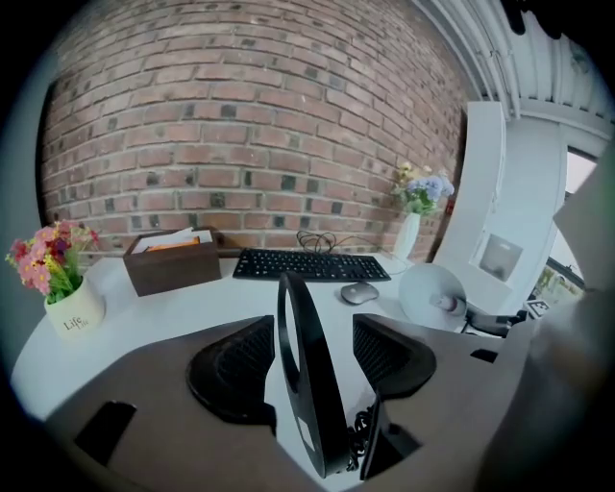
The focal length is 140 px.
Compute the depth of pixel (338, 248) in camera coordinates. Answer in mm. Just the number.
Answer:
569
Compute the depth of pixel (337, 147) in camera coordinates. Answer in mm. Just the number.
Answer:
397
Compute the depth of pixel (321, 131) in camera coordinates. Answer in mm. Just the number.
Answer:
359
